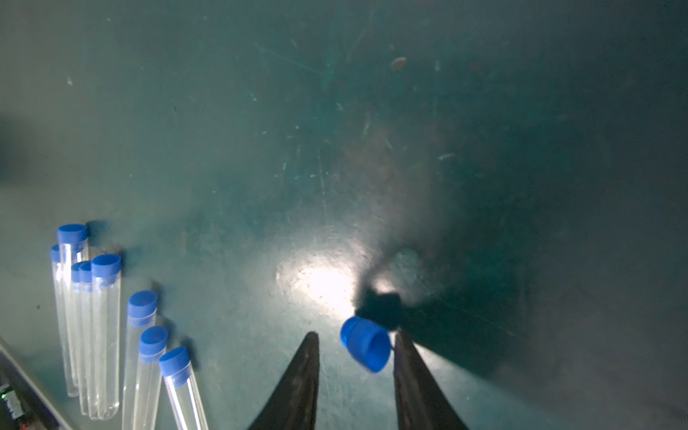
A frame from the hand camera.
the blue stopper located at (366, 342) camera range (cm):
8.9
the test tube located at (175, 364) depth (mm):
159
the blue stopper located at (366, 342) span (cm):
2.1
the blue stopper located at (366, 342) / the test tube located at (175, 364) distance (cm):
15.0
